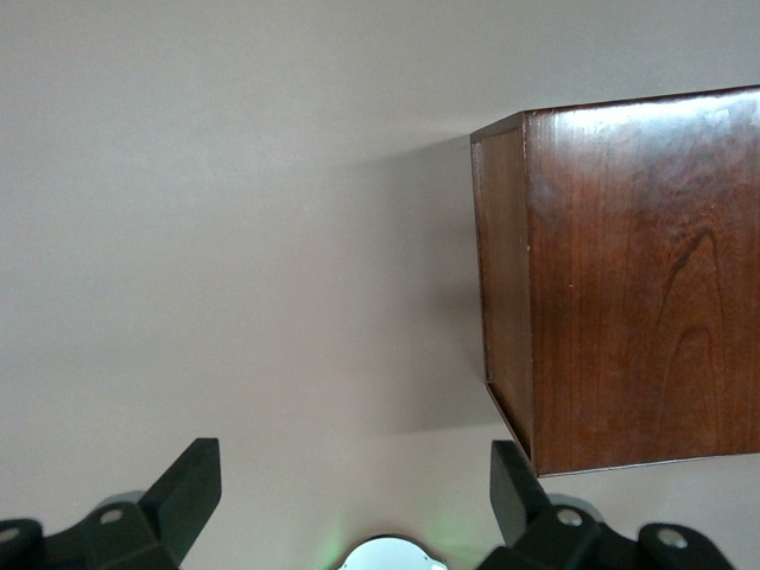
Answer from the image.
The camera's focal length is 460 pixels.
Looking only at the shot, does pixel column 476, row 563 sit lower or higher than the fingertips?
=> Pixel column 476, row 563 is lower in the shot.
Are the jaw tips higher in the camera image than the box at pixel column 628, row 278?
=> No.
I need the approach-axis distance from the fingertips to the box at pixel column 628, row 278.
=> Counting only the direction the gripper points, the box at pixel column 628, row 278 is ahead of the jaw tips by 0.248 metres.
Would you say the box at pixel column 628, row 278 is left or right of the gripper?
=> Relative to the gripper, the box at pixel column 628, row 278 is on the right.
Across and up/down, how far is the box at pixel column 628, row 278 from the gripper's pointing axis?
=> In the gripper frame, pointing the fingers straight at the box at pixel column 628, row 278 calls for a shift of 0.228 metres to the right and 0.051 metres up.
